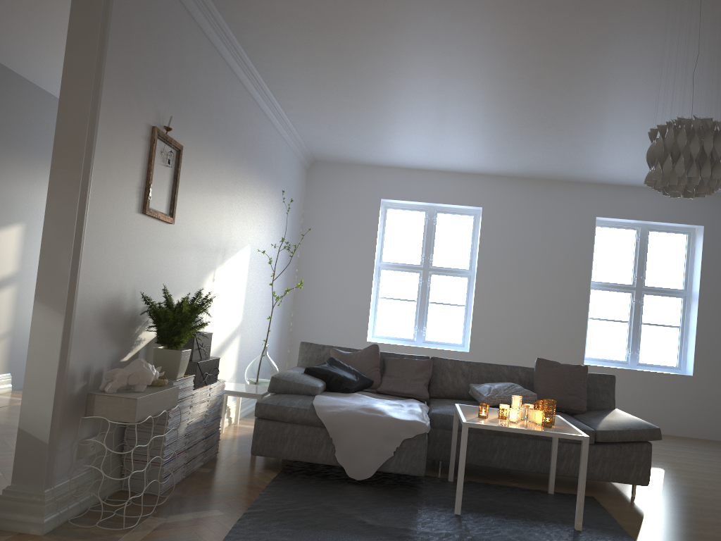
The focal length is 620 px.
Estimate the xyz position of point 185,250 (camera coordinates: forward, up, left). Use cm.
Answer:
(393, 19, 110)

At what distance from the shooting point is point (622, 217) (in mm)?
7222

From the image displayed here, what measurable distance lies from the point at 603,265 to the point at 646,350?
111 centimetres

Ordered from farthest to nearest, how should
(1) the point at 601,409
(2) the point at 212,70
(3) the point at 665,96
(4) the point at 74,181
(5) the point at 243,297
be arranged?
(5) the point at 243,297, (1) the point at 601,409, (3) the point at 665,96, (2) the point at 212,70, (4) the point at 74,181

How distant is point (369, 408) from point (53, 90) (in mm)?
4301

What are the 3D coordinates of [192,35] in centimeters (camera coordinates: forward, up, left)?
(372, 146, 100)

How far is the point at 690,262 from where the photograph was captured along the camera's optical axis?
24.0ft

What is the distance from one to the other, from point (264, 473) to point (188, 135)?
2.11m

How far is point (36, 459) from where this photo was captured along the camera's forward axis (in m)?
2.64

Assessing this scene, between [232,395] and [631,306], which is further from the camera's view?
[631,306]

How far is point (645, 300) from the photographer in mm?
7389

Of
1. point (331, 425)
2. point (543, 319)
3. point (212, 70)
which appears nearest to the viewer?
point (331, 425)

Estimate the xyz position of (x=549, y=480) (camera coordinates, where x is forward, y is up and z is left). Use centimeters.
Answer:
(403, -129, -122)

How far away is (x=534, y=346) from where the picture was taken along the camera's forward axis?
723cm

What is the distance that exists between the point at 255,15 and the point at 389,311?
443 centimetres

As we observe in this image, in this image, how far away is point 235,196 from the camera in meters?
4.85

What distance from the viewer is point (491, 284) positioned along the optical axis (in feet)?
24.0

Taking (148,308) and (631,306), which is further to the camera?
(631,306)

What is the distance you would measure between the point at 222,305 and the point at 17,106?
2648mm

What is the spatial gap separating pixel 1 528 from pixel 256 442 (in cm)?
153

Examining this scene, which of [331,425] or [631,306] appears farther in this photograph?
[631,306]

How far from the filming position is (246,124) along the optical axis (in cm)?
496

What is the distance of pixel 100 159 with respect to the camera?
2.82 meters
